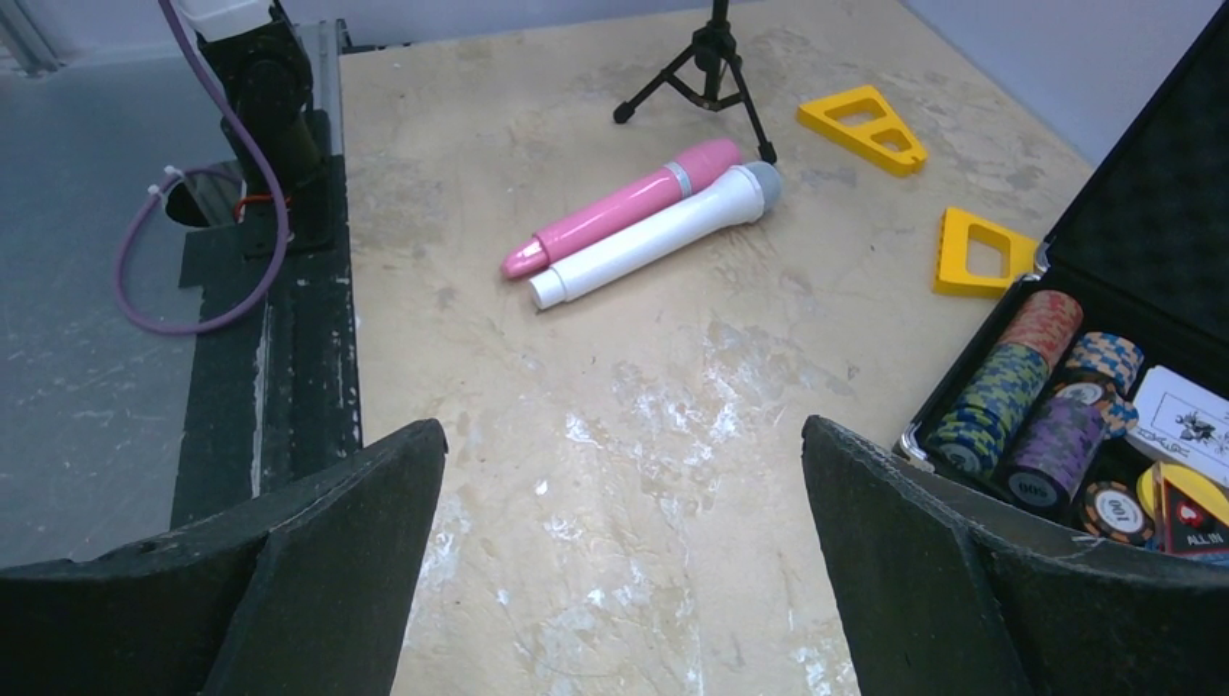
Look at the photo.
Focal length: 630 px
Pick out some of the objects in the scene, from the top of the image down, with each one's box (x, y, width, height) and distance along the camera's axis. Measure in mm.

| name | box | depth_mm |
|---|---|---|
| black mini tripod | [613, 0, 164, 164] | 568 |
| yellow plastic bracket | [796, 84, 132, 93] | 625 |
| pink microphone | [501, 139, 241, 141] | 538 |
| white microphone | [530, 161, 251, 149] | 517 |
| yellow plastic bracket | [933, 207, 105, 92] | 535 |
| poker chip | [997, 290, 86, 81] | 433 |
| poker chip | [1064, 332, 81, 62] | 416 |
| poker chip | [1000, 399, 106, 117] | 370 |
| poker chip | [929, 422, 72, 55] | 376 |
| poker chip | [1077, 481, 78, 66] | 381 |

